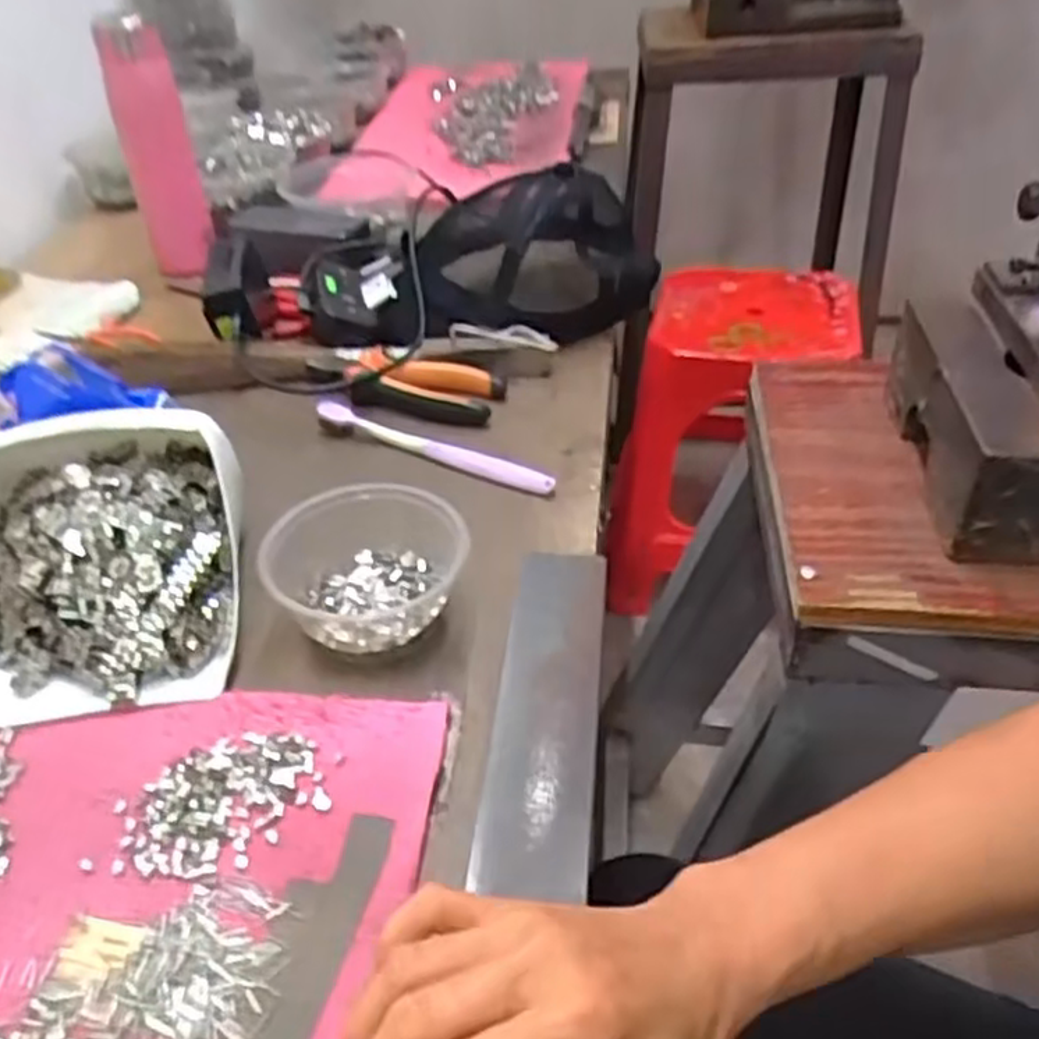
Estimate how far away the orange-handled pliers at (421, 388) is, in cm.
68.7
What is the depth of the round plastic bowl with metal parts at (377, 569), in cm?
49.8
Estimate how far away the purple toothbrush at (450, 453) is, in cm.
61.9
